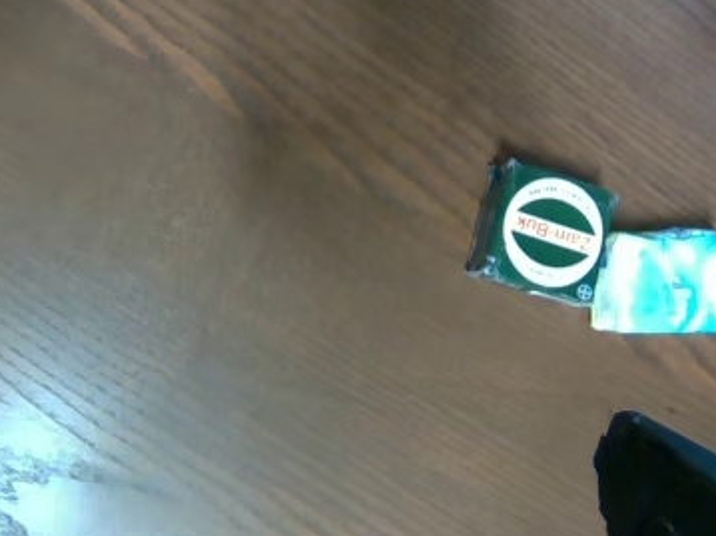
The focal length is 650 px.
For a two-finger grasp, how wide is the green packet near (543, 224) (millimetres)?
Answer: Maybe 63 mm.
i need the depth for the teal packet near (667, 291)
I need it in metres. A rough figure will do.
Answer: Its depth is about 0.33 m.
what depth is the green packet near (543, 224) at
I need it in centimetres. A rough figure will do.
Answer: Roughly 33 cm.
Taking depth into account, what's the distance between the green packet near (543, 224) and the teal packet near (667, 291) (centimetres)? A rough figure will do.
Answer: 7 cm or so.
